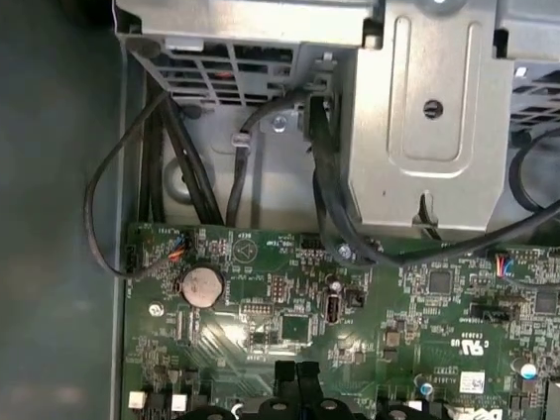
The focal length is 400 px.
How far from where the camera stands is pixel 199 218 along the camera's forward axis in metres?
0.21

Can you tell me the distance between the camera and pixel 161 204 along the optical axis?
214 mm

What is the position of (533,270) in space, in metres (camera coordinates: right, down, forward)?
(0.134, 0.032, 0.205)

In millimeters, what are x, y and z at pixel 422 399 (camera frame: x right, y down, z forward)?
(74, 99, 200)

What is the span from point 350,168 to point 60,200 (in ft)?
0.33

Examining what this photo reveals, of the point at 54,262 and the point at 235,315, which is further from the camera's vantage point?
the point at 235,315

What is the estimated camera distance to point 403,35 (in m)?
0.12

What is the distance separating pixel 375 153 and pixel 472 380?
0.515ft

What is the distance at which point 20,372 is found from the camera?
0.12 meters

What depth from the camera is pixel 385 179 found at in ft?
0.39

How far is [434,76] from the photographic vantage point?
0.391 feet

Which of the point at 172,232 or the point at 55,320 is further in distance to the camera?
the point at 172,232

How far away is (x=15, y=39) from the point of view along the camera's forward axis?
110 mm

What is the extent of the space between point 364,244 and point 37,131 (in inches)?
4.64

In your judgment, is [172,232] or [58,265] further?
[172,232]

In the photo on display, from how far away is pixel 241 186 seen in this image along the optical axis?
0.21m

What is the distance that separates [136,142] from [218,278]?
0.08m

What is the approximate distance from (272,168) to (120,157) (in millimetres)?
77

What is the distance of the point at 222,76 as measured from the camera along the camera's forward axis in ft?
0.52

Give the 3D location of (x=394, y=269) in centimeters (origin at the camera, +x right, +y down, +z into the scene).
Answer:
(6.0, 3.1, 20.3)

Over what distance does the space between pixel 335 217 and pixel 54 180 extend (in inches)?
3.82
